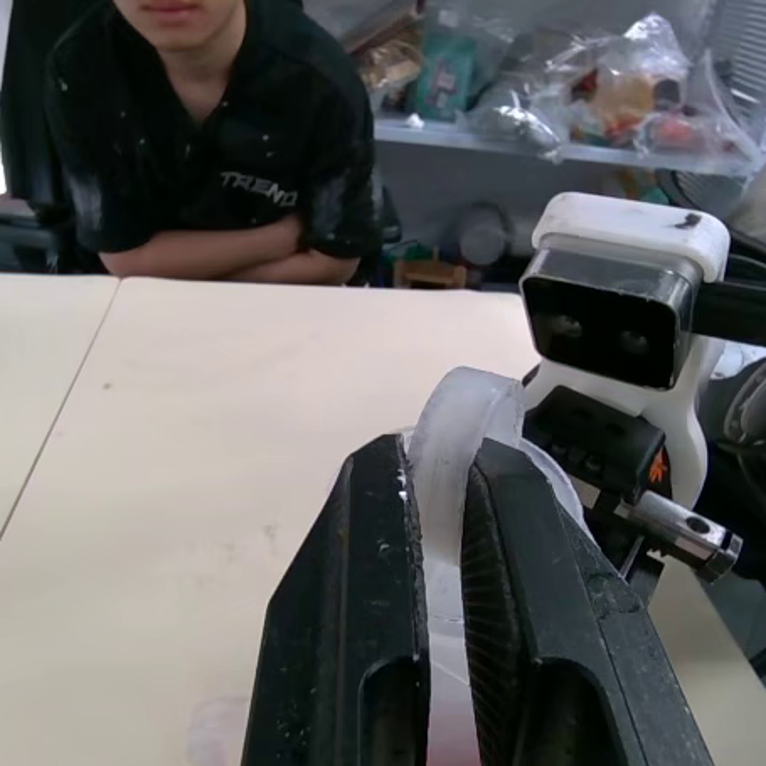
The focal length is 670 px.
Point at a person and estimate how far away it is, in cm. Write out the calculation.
Pixel: (212, 133)
Edge pixels: (51, 143), (374, 143)
Apparent size = 374 - 51 = 323 px
Physical size: about 43.0 cm
Distance from the camera = focal length * physical size / apparent size = 670 * 43.0 / 323 = 89.2 cm
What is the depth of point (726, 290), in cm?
16.4
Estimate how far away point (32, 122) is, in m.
1.006
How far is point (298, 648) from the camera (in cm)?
6.3
